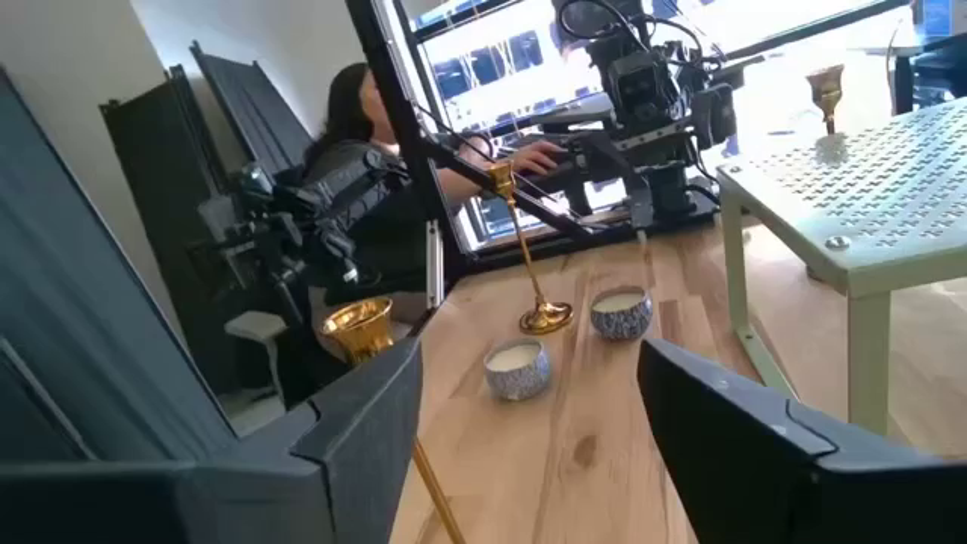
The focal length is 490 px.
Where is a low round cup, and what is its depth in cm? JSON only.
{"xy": [620, 322], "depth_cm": 47.5}
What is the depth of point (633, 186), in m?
0.728
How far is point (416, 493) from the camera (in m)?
0.382
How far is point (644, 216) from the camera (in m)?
0.732
